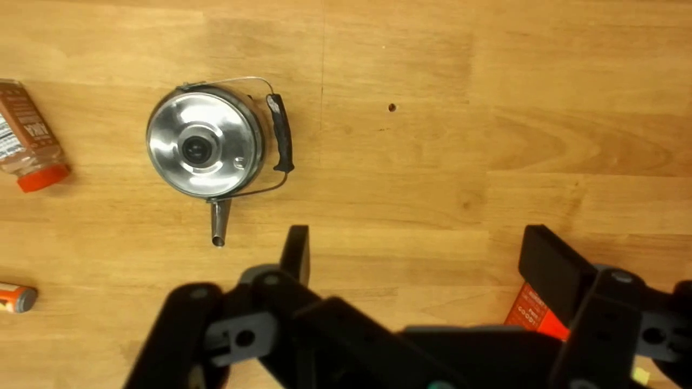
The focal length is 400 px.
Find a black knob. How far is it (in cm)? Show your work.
Position in the image: (195, 145)
Edge pixels: (182, 150), (211, 150)
Span in pixels = 211 - 182 = 29 px
Real span: about 2.6 cm
Depth = focal length * real span / span in pixels = 400 * 2.6 / 29 = 35.9 cm
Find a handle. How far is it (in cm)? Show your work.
Position in the image: (284, 166)
Edge pixels: (276, 93), (284, 172)
Span in pixels = sqrt((284 - 276)^2 + (172 - 93)^2) = 79 px
Real span: about 7.5 cm
Depth = focal length * real span / span in pixels = 400 * 7.5 / 79 = 38.0 cm
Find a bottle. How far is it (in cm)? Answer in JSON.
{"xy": [32, 157], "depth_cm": 38.7}
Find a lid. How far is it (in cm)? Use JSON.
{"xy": [44, 177], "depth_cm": 39.5}
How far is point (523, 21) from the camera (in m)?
0.434
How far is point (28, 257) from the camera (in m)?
0.460
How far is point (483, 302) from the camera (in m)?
0.526
